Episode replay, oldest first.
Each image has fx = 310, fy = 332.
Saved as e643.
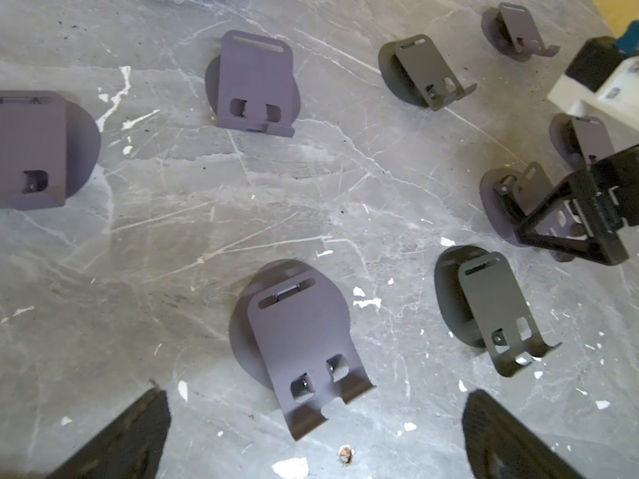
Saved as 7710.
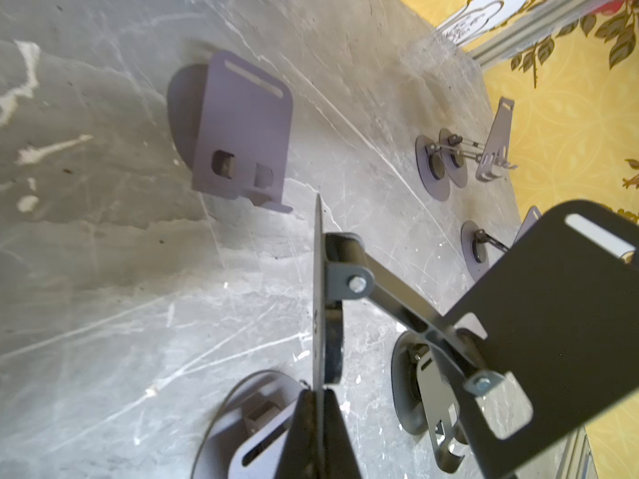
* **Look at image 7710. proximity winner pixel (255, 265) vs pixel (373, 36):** Pixel (255, 265).
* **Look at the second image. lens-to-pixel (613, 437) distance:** 61.8 centimetres.
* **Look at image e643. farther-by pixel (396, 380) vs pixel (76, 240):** 3.8 centimetres.
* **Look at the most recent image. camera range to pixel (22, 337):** 11.7 centimetres.
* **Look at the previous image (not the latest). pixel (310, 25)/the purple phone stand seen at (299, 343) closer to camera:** The purple phone stand seen at (299, 343).
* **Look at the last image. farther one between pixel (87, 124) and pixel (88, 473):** Pixel (87, 124).
